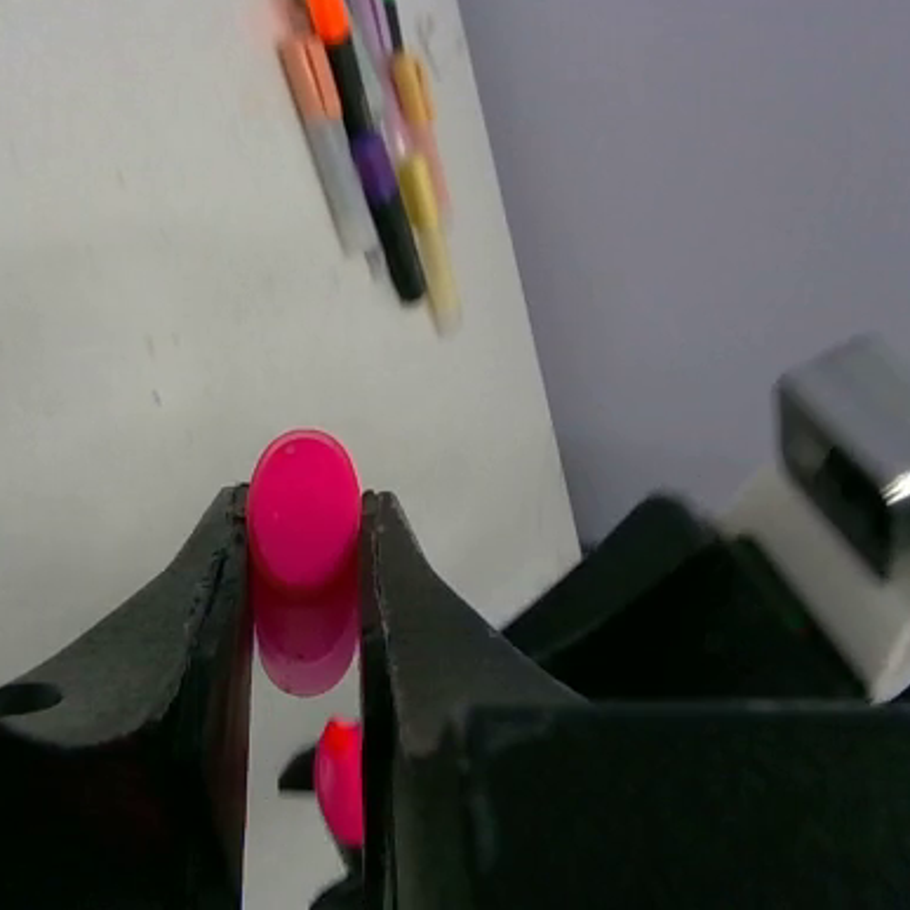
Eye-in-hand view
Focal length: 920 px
The actual length of the pink cap near <302, 497> is close to 0.9 inches.
The pink cap near <302, 497> measures 0.6 inches across.
The depth of the pink cap near <302, 497> is 5.0 inches.
